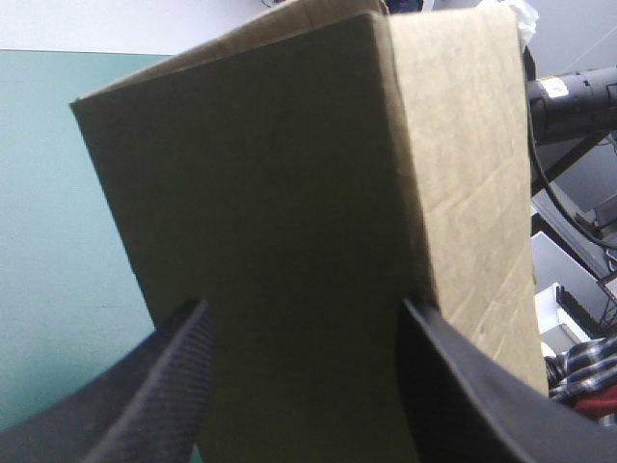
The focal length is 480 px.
Point (333, 264) is at a depth of 0.129 metres.
Point (28, 153) appears at a camera distance of 0.518 metres.
Checking point (51, 247) against point (448, 380), the one with less depth is point (448, 380).
The distance from the camera to point (428, 356) is 0.095 metres.
Measured from the camera, the farther of point (99, 242) and point (338, 153) is point (99, 242).
